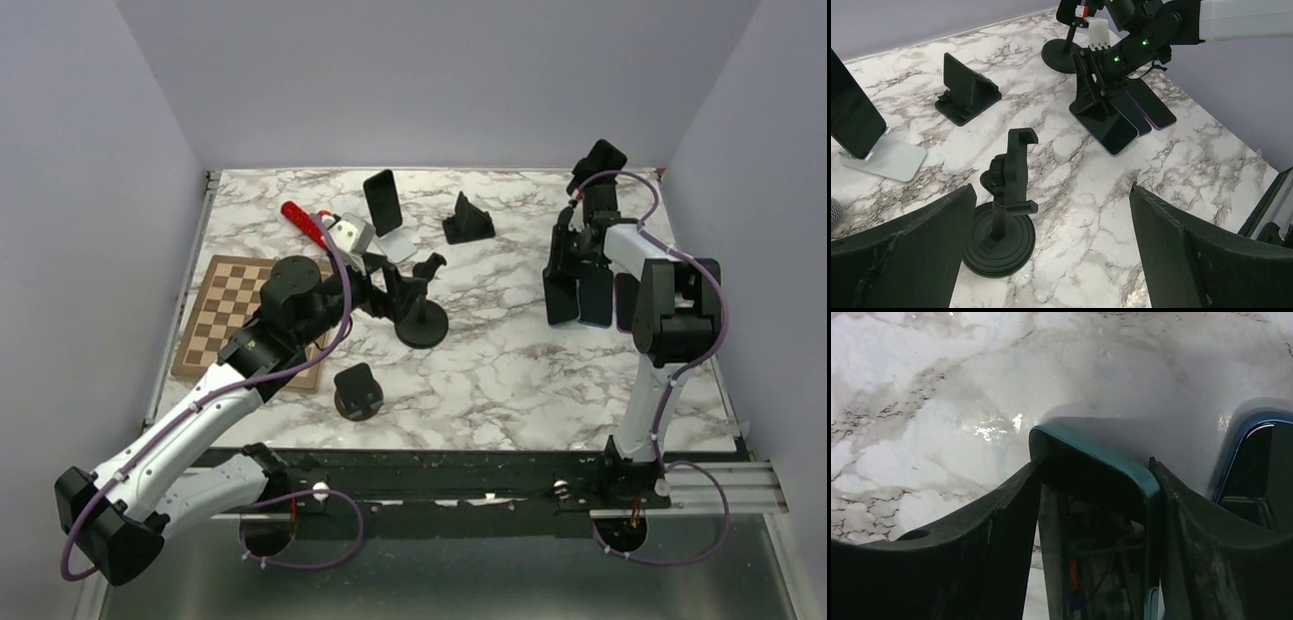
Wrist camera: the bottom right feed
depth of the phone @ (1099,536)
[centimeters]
About 15.5 centimetres.
